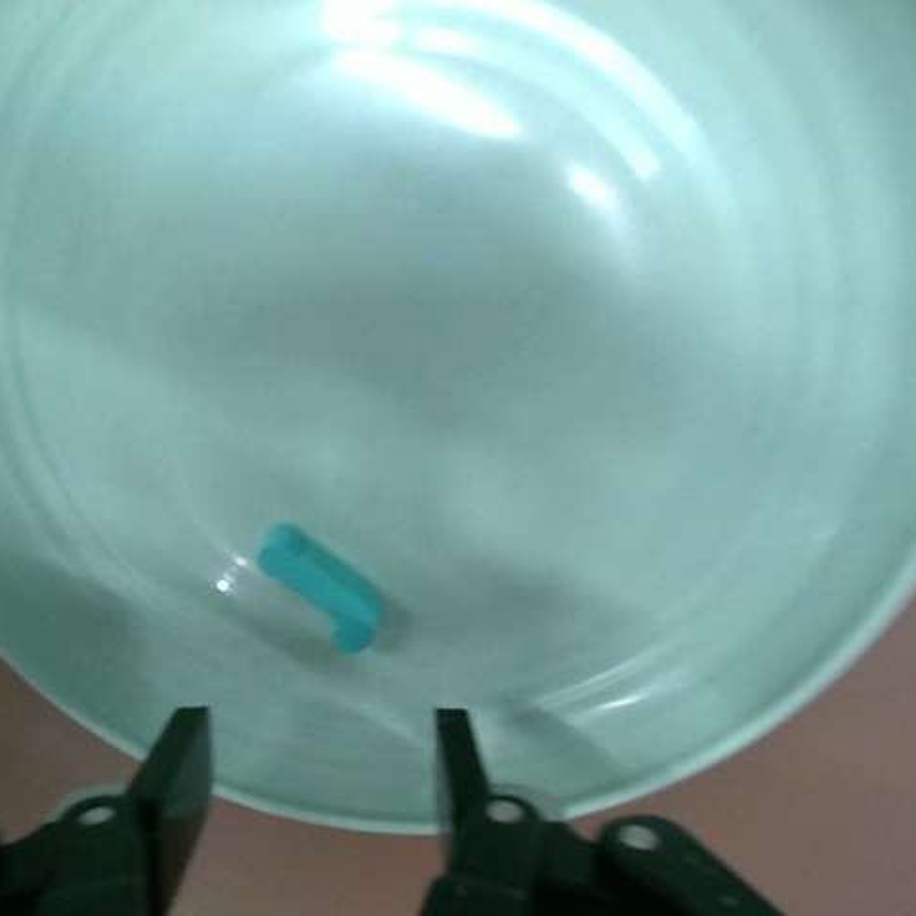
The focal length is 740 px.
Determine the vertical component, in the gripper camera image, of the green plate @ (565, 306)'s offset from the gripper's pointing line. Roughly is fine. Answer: up: 9 centimeters
